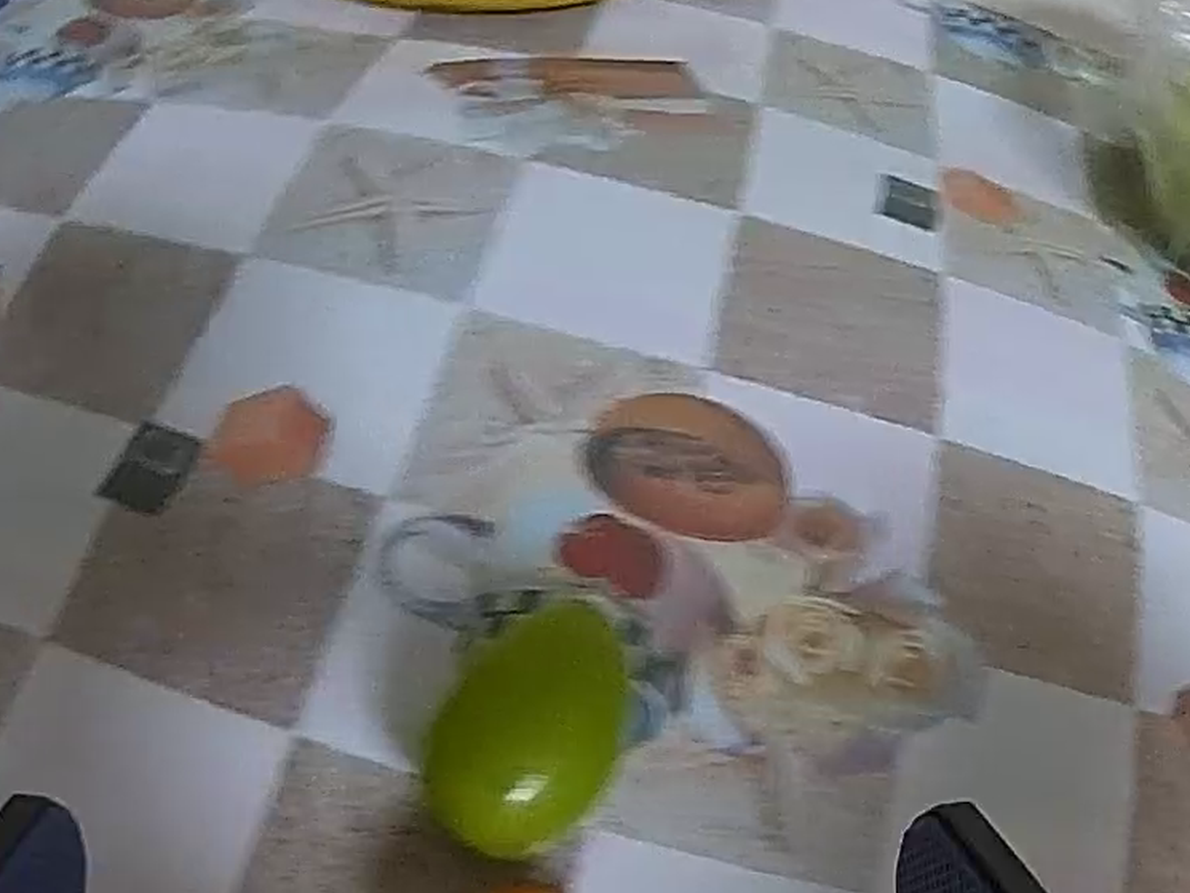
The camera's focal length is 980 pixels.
The camera's distance to the green fruit at (531,721) comes out to 18.0 cm.
The length of the green fruit at (531,721) is about 5.4 cm.
To fit around the green fruit at (531,721), the fingers should spread 3.4 cm.
